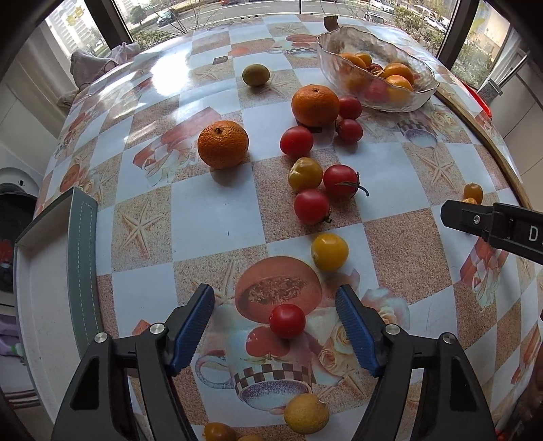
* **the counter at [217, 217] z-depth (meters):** 0.141
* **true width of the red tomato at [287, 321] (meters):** 0.021
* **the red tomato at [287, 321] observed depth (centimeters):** 10.6
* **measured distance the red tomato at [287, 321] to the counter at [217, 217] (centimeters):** 8.2
